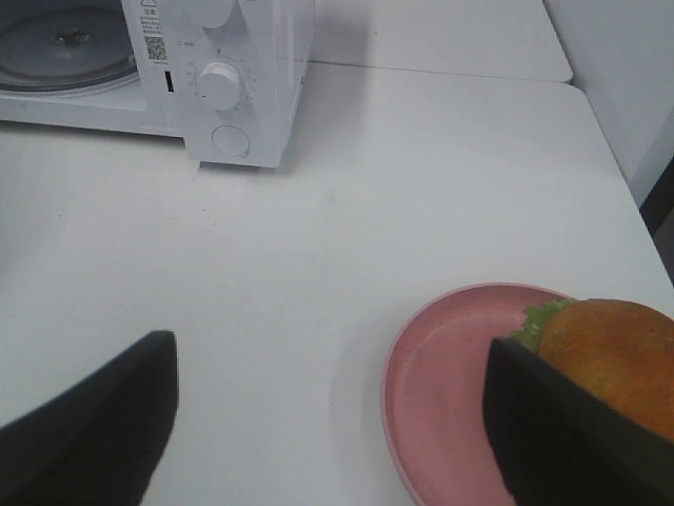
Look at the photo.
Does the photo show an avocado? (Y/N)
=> N
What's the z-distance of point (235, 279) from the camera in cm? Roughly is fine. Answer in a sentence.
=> The camera is separated from point (235, 279) by 44 centimeters.
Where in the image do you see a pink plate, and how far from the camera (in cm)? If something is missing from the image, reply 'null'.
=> (443, 390), 37 centimeters
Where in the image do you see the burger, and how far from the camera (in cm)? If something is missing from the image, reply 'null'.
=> (616, 358), 29 centimeters
